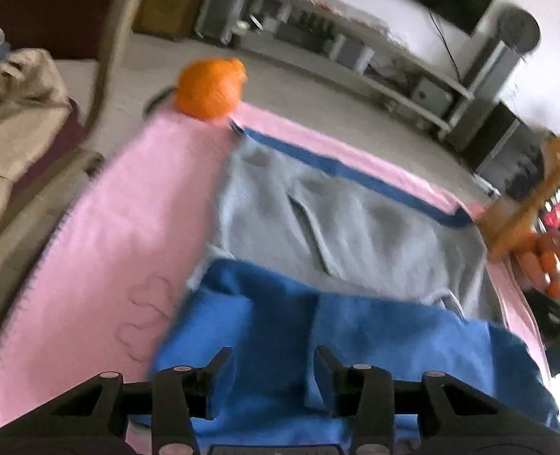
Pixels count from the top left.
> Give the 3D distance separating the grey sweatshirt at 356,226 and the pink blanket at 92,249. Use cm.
About 29.7 cm.
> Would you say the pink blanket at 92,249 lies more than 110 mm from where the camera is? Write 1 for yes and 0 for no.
1
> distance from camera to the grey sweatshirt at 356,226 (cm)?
About 40.9 cm.
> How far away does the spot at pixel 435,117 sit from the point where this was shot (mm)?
About 2109 mm.
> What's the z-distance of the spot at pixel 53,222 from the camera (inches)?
About 10.7 in.
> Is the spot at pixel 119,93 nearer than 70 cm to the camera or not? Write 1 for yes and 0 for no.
0
